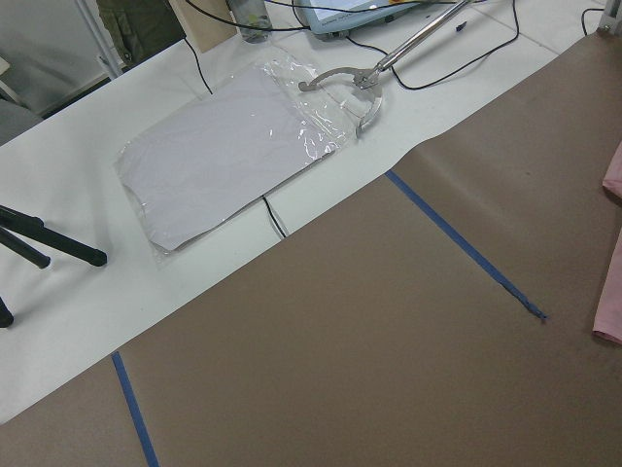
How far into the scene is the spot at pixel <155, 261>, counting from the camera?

719mm

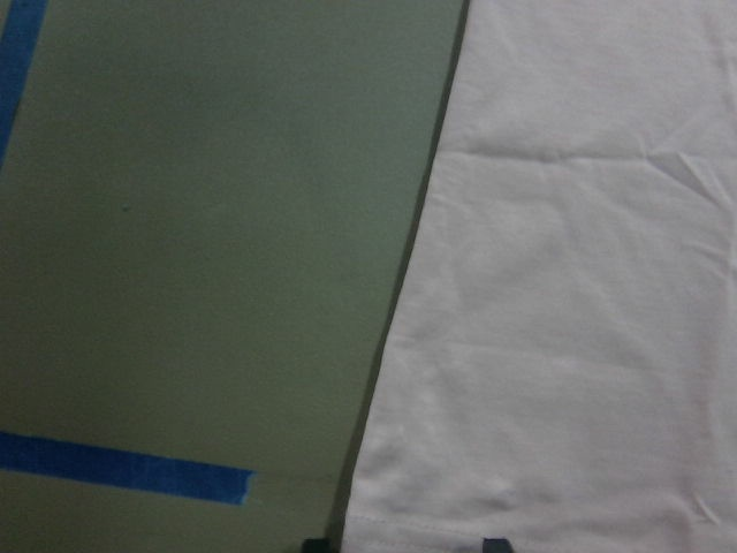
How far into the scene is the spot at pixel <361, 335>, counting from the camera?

170mm

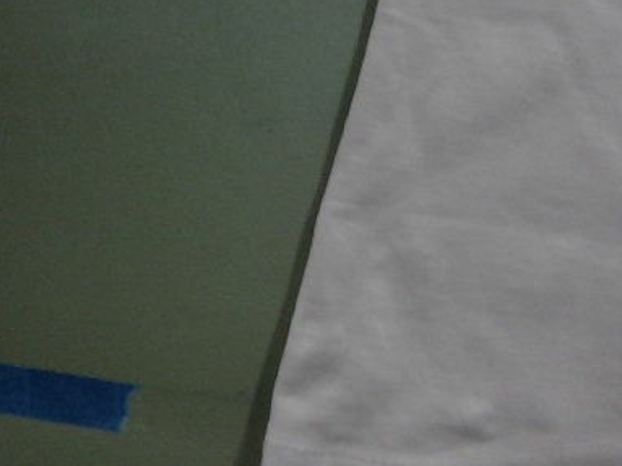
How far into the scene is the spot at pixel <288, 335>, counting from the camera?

174mm

